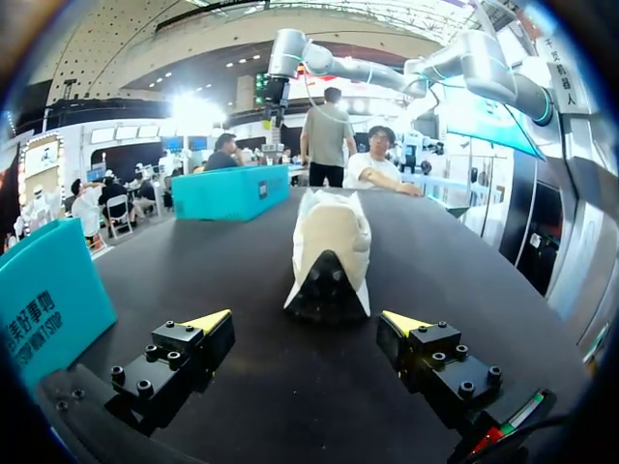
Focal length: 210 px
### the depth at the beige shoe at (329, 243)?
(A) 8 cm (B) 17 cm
B

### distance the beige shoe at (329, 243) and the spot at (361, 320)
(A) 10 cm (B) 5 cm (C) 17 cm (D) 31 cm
A

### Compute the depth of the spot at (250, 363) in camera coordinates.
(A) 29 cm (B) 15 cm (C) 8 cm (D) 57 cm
B

